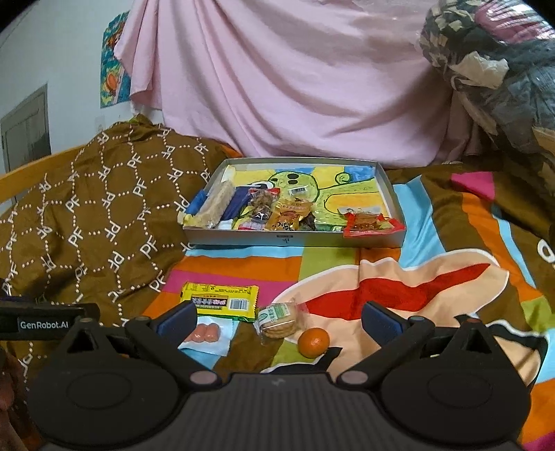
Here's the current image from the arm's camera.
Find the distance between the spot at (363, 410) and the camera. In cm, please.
4.4 cm
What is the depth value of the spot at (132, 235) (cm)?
38.9 cm
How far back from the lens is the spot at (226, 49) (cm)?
52.5 cm
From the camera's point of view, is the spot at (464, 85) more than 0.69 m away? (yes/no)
no
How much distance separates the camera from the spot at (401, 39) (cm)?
43.1 cm
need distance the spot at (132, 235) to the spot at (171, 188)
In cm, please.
11.4 cm
